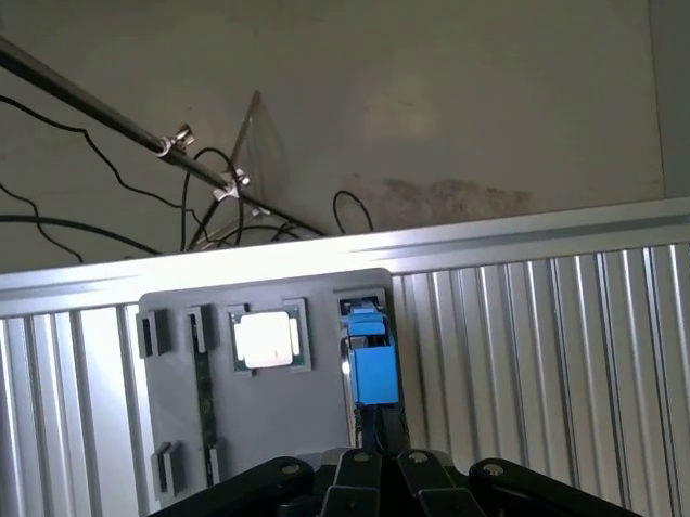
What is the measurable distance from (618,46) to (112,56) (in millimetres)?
1470

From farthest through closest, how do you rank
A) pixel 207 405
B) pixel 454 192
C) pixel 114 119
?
pixel 454 192 → pixel 114 119 → pixel 207 405

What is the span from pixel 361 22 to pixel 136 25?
0.661 meters

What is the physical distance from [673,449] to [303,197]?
100.1cm

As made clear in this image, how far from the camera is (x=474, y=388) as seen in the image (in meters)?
0.352

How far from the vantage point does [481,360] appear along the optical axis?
0.352 metres

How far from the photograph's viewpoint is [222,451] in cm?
34.1

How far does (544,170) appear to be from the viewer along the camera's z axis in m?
1.207

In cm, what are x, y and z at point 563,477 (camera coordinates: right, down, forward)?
(18.3, 18.3, 35.1)

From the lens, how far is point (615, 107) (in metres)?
1.210

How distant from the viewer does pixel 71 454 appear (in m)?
0.352

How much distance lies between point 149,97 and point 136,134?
35.72 inches

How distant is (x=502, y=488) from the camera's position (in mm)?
95

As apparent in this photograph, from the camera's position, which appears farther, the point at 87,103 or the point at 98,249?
the point at 98,249

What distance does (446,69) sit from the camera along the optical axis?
1.228 m

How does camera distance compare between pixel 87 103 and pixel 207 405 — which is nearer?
pixel 207 405

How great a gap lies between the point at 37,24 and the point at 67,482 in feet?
4.694

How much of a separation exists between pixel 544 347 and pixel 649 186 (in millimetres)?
1127

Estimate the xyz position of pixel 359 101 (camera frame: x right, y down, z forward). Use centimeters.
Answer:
(4.2, -45.0, 122.5)

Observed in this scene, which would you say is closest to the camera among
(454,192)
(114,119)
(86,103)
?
(86,103)

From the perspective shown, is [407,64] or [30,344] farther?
[407,64]

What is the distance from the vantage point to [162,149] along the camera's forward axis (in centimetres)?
52.5

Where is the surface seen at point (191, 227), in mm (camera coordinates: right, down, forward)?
(-435, -89, 1209)
